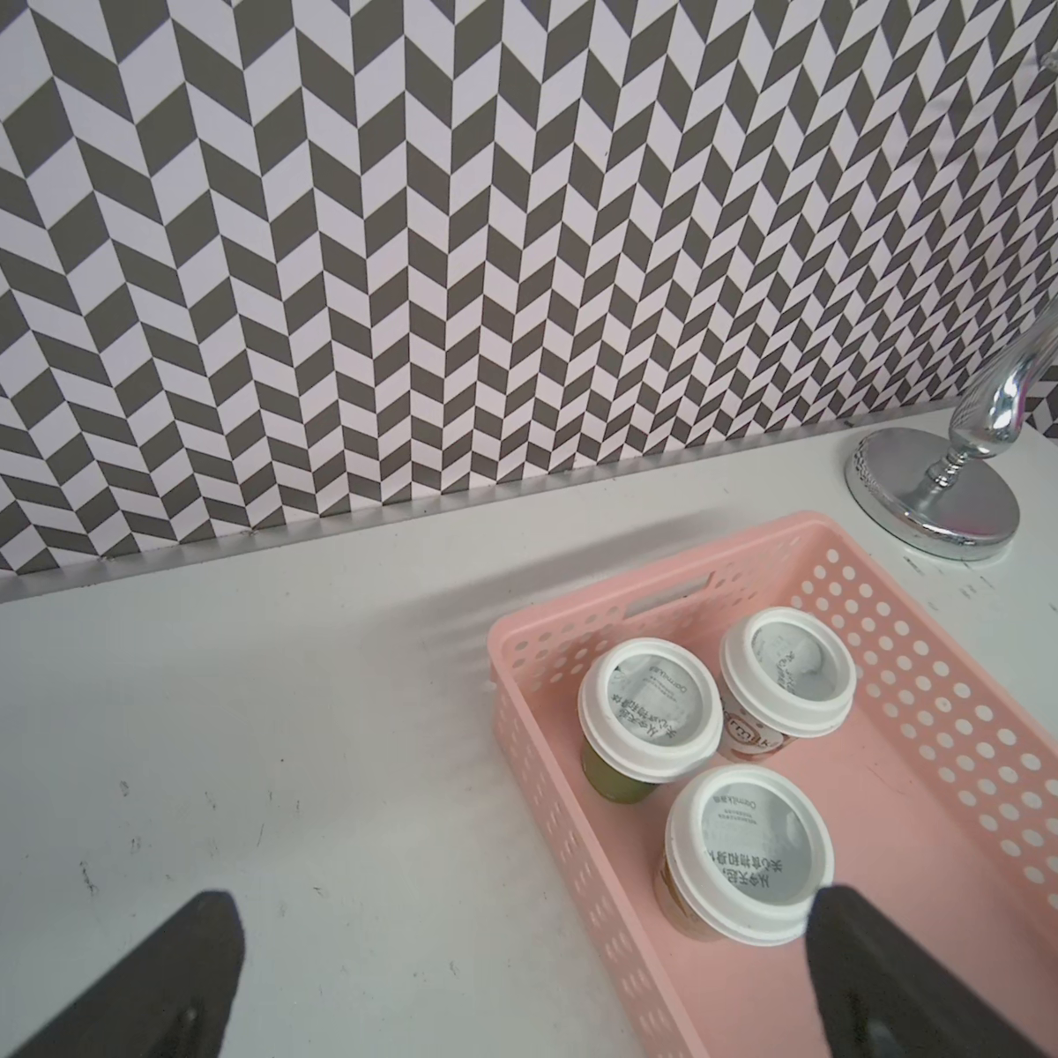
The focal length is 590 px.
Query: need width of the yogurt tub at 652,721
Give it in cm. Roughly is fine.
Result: 8 cm
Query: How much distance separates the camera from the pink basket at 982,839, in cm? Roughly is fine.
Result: 35 cm
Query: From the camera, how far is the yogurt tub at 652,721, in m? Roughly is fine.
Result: 0.30 m
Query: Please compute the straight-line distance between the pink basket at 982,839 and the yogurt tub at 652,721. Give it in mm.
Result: 223 mm
